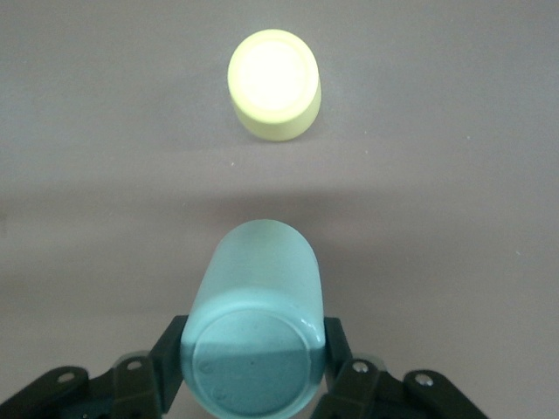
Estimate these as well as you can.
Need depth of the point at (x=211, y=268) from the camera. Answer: Approx. 16.1 cm.
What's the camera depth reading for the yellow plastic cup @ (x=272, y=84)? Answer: Approx. 21.1 cm.
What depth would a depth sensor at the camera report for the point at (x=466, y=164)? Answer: Approx. 29.5 cm.
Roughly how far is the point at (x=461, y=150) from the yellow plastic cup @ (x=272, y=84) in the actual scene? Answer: Approx. 18.4 cm.
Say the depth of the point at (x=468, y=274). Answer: Approx. 31.3 cm.
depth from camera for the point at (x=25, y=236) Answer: Approx. 31.3 cm.
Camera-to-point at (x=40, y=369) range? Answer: Approx. 33.7 cm.
